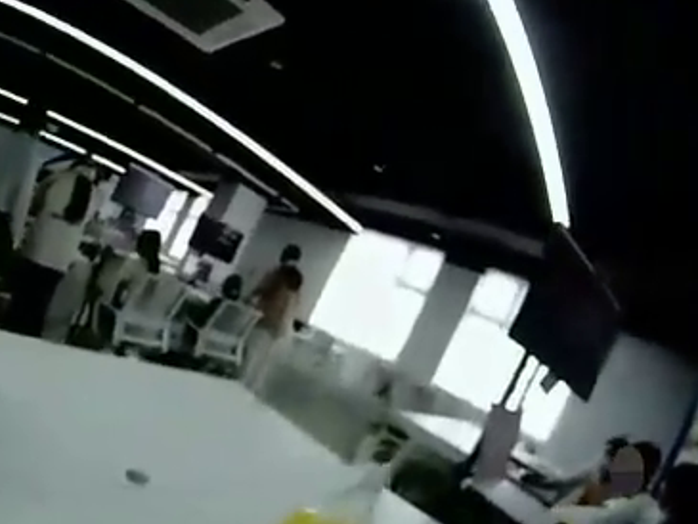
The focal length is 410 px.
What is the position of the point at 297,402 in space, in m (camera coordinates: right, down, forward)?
(-0.181, 0.485, 1.340)

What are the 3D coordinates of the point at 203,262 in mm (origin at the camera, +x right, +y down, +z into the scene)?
(-1420, -30, 3825)

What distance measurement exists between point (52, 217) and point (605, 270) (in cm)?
479.9

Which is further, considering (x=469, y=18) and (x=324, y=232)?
(x=324, y=232)

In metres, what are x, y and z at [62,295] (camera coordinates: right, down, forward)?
(-2.144, 0.129, 2.494)

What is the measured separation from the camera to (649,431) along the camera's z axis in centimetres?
327.6

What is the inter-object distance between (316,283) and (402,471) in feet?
13.353

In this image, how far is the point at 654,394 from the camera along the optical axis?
3.415 metres

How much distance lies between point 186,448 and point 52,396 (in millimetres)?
299

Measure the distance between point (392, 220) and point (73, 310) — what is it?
163.28 inches

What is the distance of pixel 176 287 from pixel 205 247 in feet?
3.288

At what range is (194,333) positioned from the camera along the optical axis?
318.3 centimetres

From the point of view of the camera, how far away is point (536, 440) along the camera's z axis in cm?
383.0

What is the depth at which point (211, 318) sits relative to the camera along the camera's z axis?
317.5 centimetres

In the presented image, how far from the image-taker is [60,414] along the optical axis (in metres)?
0.557

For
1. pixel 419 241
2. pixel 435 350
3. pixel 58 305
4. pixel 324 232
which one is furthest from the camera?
pixel 324 232

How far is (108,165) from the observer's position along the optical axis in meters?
5.810

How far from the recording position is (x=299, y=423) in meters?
1.299

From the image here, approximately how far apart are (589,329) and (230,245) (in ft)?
11.186

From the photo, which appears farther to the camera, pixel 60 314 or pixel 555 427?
pixel 555 427

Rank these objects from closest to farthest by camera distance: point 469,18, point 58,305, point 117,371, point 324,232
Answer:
point 117,371, point 469,18, point 58,305, point 324,232

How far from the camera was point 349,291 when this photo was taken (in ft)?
19.139
